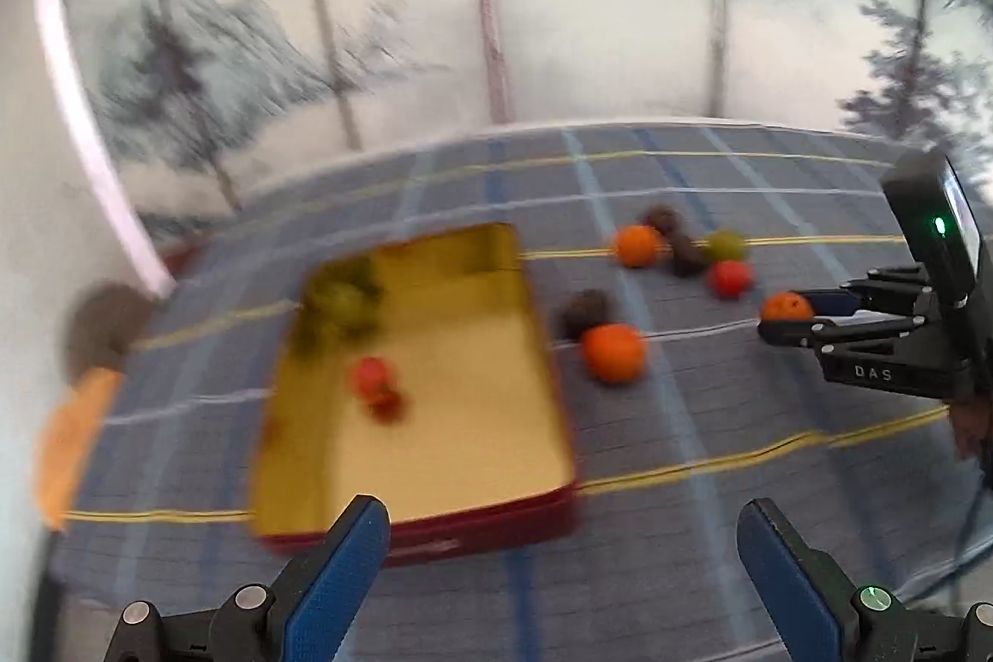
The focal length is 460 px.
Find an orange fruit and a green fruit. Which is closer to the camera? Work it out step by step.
Orange fruit: pixel (615, 348), depth ~ 27.9 cm
Green fruit: pixel (723, 244), depth ~ 35.2 cm
Compare the depths: 27.9 < 35.2
Closer to the camera: orange fruit
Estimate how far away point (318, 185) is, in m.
0.57
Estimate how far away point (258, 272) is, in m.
0.43
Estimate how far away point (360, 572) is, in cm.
8.8
